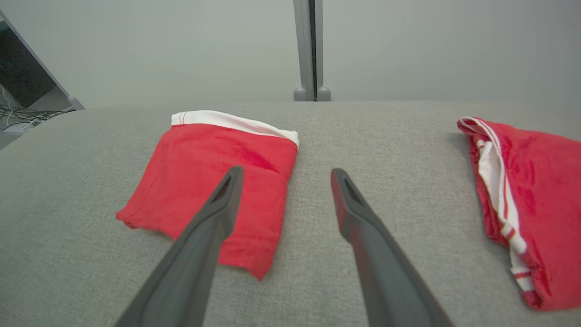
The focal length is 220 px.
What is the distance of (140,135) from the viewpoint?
0.360 meters

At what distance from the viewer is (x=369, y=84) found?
1.999 ft

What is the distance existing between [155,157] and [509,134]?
1.231 ft

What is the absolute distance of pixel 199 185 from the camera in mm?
198

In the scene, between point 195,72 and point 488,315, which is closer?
point 488,315

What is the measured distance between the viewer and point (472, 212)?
198mm

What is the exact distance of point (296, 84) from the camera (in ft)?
2.140

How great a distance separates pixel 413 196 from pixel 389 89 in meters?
0.477

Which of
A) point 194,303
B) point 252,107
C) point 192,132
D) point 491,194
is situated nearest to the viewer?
point 194,303

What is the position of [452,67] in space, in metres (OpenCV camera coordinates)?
(0.397, -0.225, 0.531)

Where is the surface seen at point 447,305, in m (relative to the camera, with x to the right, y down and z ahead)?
(0.112, 0.104, 0.153)

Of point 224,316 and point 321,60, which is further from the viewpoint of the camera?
point 321,60

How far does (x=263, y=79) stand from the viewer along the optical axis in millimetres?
661

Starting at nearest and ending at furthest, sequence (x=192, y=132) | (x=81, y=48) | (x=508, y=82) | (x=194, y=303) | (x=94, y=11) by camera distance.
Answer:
(x=194, y=303), (x=192, y=132), (x=508, y=82), (x=94, y=11), (x=81, y=48)

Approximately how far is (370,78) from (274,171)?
49.6 centimetres

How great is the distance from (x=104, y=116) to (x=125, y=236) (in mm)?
352

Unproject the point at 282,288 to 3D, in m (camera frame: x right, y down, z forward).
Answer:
(-0.006, 0.100, 0.173)

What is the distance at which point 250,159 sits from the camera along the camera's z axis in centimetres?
22.9

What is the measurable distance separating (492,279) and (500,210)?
0.053 meters

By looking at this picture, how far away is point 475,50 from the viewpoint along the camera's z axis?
494mm

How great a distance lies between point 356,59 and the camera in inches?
22.40

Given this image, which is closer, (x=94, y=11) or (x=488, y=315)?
(x=488, y=315)

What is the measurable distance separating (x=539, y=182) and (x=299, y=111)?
28.9cm
